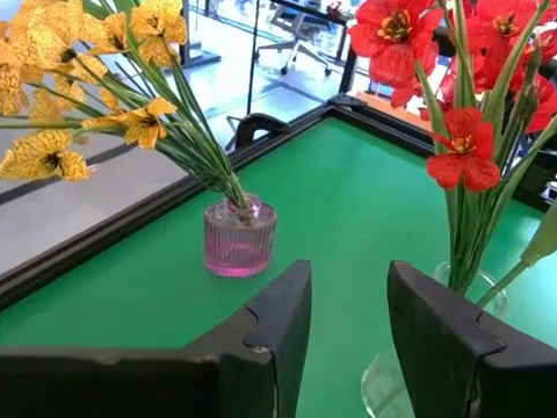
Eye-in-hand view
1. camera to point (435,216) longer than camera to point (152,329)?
Yep
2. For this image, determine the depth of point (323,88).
From where the picture was taken, point (323,88) is about 317.7 cm away.
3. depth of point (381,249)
Point (381,249) is at a depth of 44.8 cm.
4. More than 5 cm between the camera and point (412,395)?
Yep
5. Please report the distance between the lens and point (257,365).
The camera is separated from point (257,365) by 5.4 cm.
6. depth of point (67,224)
Relative to the camera, point (67,224) sits at a depth of 166.6 cm.
